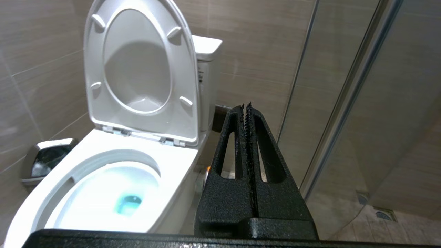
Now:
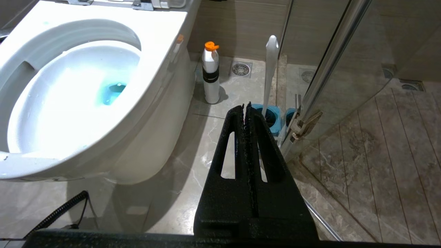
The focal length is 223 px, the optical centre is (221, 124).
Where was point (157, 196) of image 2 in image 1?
out of view
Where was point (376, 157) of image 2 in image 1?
out of view
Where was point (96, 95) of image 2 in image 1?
[115, 203]
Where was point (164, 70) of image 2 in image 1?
[175, 197]
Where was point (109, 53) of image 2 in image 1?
[133, 171]
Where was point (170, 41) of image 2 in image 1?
[183, 174]
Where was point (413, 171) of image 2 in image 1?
out of view
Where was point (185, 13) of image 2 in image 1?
[196, 150]
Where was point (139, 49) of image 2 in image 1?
[157, 173]
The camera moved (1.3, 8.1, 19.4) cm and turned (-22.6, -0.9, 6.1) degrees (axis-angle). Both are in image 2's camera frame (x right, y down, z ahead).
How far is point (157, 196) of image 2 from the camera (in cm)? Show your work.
In image 1: out of view, so can't triangulate
Estimated depth ≈ 72.5 cm
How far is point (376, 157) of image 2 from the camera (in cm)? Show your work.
In image 1: out of view, so can't triangulate
Estimated depth ≈ 77.7 cm
